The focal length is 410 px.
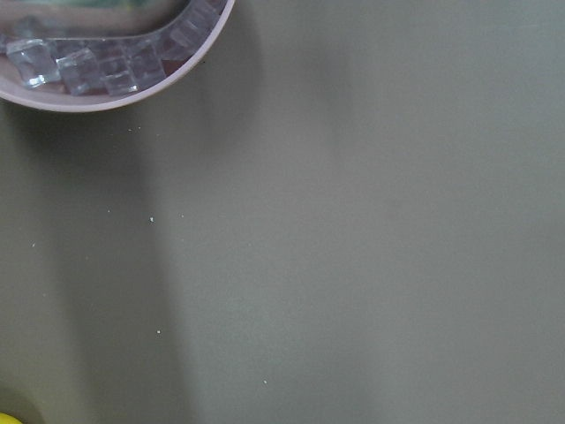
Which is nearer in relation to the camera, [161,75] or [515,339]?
[161,75]

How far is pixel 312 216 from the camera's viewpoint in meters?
0.352

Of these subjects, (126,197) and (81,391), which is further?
(81,391)

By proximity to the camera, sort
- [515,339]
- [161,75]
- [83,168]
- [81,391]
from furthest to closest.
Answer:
[515,339]
[81,391]
[83,168]
[161,75]

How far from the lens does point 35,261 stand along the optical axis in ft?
1.113

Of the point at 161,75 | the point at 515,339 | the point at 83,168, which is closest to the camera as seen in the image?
the point at 161,75

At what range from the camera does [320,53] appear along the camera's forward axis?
1.090ft

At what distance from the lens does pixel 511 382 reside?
0.390 metres

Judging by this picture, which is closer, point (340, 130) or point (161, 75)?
point (161, 75)

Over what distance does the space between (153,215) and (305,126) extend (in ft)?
0.482

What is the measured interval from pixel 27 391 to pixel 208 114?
0.947 feet

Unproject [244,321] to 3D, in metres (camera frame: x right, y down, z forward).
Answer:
(-0.035, 0.098, 0.361)

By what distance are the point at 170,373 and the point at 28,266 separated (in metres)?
0.151

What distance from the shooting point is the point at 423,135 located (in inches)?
13.72

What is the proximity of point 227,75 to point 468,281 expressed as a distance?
278 mm

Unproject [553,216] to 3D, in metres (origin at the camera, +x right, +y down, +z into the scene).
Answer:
(0.244, 0.006, 0.368)

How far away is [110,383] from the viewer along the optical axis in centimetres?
36.0

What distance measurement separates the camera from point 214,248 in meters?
0.349

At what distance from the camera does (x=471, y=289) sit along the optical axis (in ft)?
1.222

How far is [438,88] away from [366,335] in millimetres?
224

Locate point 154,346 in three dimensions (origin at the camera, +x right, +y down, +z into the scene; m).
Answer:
(-0.114, 0.119, 0.358)

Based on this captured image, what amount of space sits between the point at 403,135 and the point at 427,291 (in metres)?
0.141

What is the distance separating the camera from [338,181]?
1.145 ft
